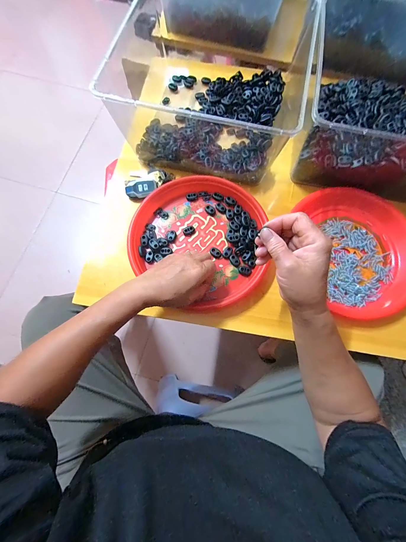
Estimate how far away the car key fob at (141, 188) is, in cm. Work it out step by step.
Edge pixels: (125, 187), (158, 187)
Actual size ≈ 6.2 cm
Size in the image = 158 - 125 = 33 px
Focal length ≈ 230 px
Distance = focal length * actual size / size in the image = 230 * 6.2 / 33 = 43.2 cm
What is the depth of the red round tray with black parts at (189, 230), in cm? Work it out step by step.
Edge pixels: (130, 265), (268, 265)
Actual size ≈ 24.1 cm
Size in the image = 268 - 130 = 138 px
Distance = focal length * actual size / size in the image = 230 * 24.1 / 138 = 40.2 cm
